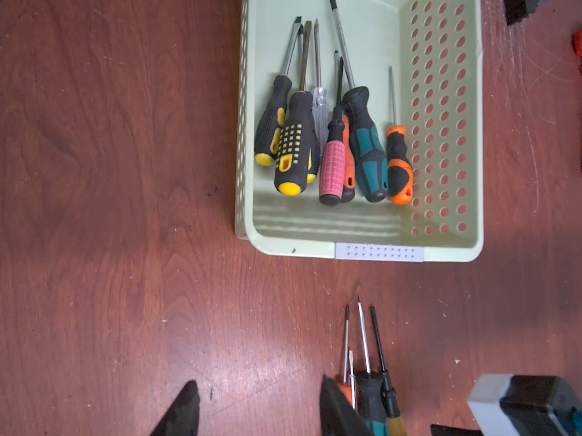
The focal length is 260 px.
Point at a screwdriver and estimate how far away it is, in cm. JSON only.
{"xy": [398, 169], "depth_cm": 27.8}
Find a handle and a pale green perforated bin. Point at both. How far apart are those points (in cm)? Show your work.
Handle: pixel (367, 151), depth ≈ 26.1 cm
Pale green perforated bin: pixel (419, 36), depth ≈ 29.4 cm
Difference in the image plane ≈ 15.0 cm
Depth difference = 29.4 - 26.1 = 3.3 cm
Total distance = sqrt(difference in the image plane^2 + depth difference^2) = sqrt(15.0^2 + 3.3^2) = 15.4 cm
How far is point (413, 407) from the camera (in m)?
0.29
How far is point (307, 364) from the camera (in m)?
0.26
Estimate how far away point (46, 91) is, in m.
0.21
